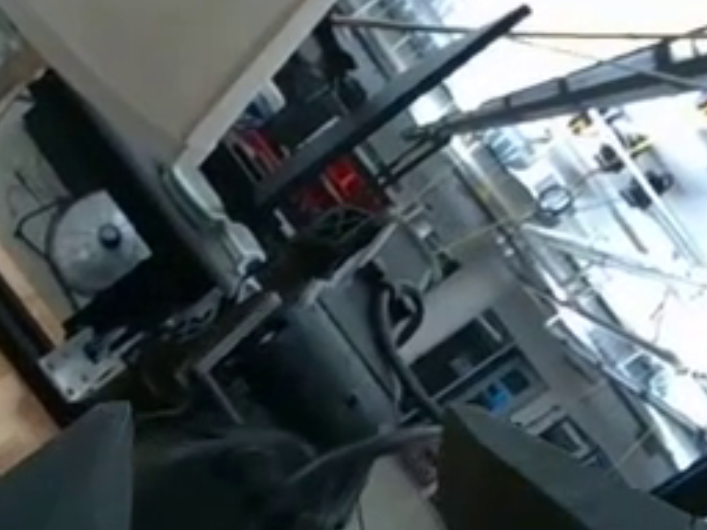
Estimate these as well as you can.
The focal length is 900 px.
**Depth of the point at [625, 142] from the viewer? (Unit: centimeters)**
490.9 centimeters

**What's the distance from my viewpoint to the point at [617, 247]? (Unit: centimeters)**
497.1 centimeters

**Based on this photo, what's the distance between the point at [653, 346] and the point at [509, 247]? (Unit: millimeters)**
882 millimeters

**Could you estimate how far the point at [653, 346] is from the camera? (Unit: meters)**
4.906 meters

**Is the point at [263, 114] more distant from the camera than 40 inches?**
yes

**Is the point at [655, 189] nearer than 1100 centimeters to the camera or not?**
yes

